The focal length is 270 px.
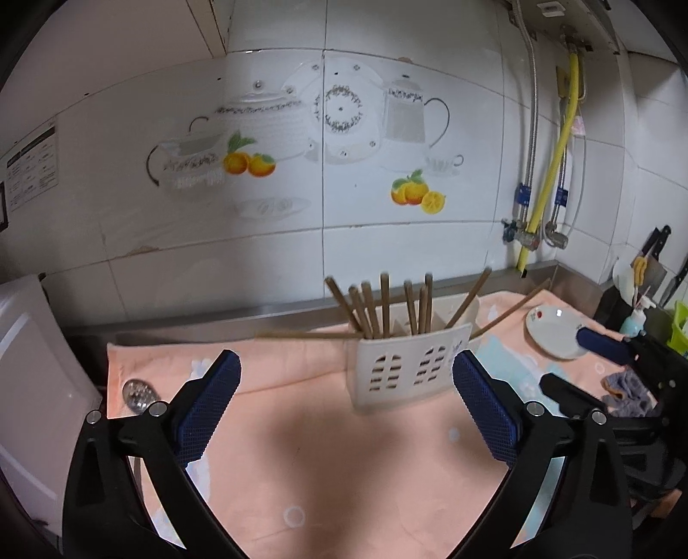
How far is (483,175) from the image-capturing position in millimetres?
393

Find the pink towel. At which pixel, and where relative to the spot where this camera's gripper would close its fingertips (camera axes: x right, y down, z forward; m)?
(301, 452), offset (-0.056, 0.185, 0.149)

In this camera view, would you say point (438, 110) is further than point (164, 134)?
Yes

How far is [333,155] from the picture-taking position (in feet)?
1.031

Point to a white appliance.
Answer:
(30, 366)

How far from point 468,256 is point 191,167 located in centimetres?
47.1

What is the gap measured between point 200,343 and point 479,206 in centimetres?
51.0

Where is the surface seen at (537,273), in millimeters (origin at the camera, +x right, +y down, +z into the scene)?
(472, -12, 530)

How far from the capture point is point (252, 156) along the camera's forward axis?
28.4 centimetres

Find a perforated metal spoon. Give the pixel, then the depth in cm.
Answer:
[139, 394], 28.1 cm

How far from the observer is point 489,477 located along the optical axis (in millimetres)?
227

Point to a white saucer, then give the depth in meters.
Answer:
(555, 331), 0.461 meters

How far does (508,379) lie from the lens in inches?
14.86

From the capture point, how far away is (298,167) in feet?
1.012

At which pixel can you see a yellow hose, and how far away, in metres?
[551,172], 0.380 metres

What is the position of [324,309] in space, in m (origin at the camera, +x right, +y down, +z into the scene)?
(-0.031, 0.045, 0.381)

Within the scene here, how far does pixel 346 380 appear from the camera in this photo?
39.3cm

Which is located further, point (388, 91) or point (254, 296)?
point (254, 296)

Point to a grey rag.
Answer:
[624,387]

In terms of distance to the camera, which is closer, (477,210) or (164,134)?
(164,134)

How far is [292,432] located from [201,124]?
407mm

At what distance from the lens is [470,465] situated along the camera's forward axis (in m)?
0.249

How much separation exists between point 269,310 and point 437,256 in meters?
0.289
